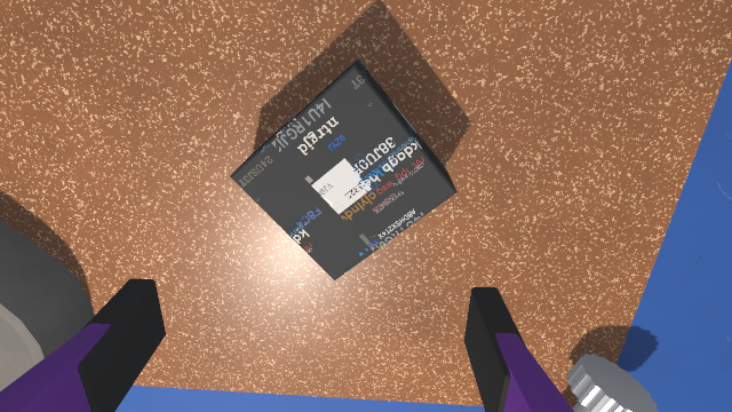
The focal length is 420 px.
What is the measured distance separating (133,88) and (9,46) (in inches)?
1.96

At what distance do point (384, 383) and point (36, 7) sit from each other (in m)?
0.24

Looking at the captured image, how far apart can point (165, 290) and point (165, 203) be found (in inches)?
1.94

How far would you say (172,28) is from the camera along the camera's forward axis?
165 mm

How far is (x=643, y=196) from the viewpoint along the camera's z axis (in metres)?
0.19

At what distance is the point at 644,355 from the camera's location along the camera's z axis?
225 millimetres

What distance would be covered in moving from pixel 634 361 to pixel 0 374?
1.152 ft

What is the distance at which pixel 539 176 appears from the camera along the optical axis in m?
0.19

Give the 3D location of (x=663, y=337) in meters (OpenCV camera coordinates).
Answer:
(0.156, 0.069, 0.220)

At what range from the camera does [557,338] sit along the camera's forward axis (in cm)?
22.1

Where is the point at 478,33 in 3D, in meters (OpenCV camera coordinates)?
(0.044, -0.067, 0.164)

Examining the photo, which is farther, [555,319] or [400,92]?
[555,319]

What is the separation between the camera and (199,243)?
20.3 centimetres

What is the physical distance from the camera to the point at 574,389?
207mm

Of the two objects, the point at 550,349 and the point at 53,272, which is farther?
the point at 550,349

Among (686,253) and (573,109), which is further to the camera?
(686,253)

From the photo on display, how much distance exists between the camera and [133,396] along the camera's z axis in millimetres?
245

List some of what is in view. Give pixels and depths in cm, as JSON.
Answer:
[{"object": "box", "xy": [345, 173], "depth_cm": 15.4}]
